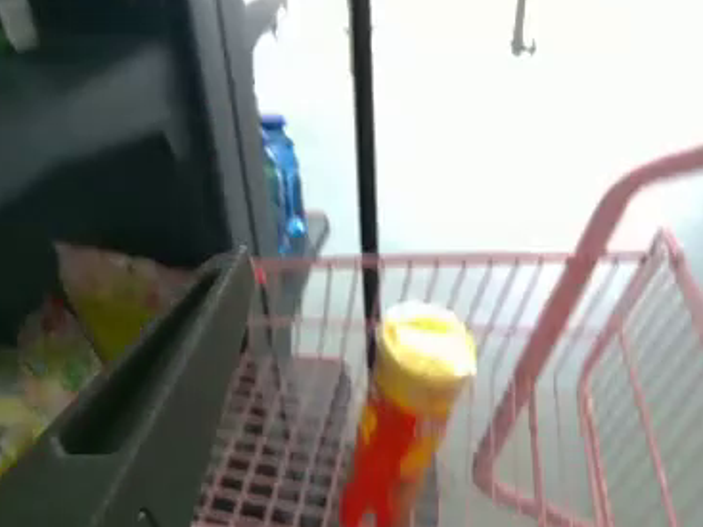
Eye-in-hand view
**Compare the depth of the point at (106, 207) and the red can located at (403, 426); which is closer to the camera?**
red can located at (403, 426)

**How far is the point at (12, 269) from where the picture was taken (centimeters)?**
76.2

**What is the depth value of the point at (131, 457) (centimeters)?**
7.8

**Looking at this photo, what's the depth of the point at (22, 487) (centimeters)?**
7.5

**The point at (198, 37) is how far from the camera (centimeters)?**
58.1

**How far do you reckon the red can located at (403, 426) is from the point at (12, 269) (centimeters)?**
54.1

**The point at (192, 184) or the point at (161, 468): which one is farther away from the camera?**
point at (192, 184)

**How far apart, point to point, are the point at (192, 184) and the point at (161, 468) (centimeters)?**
59.5

